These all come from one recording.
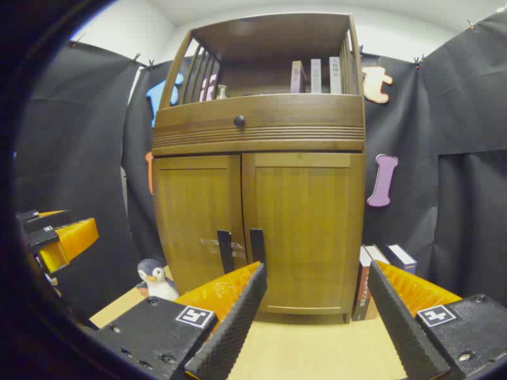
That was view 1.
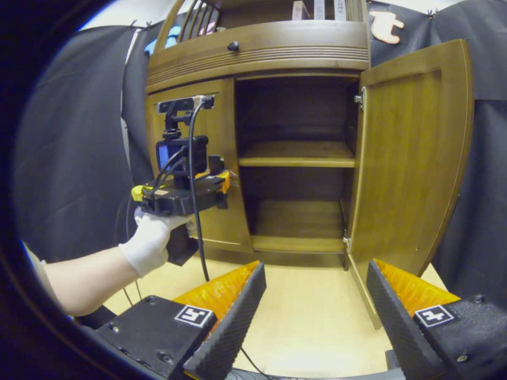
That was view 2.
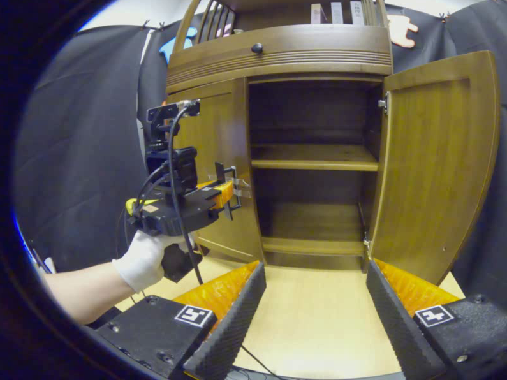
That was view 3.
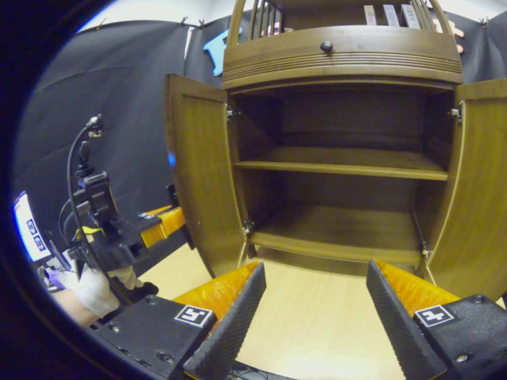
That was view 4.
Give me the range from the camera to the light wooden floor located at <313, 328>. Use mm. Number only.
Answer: 382
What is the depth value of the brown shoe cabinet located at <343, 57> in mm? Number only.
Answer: 294
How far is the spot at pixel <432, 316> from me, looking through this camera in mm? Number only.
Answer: 44
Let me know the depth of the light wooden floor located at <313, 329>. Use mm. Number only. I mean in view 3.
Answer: 378
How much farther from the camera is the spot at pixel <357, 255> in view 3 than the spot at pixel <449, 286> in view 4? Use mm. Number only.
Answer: 282
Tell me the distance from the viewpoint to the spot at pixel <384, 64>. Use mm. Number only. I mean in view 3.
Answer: 272
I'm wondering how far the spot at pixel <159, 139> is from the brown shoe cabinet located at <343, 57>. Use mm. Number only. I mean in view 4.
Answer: 963
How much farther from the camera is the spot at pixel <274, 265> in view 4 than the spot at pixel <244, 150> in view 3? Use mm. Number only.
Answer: 227
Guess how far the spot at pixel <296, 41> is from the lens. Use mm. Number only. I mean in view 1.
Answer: 624
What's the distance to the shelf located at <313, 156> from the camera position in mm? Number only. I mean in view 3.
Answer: 484
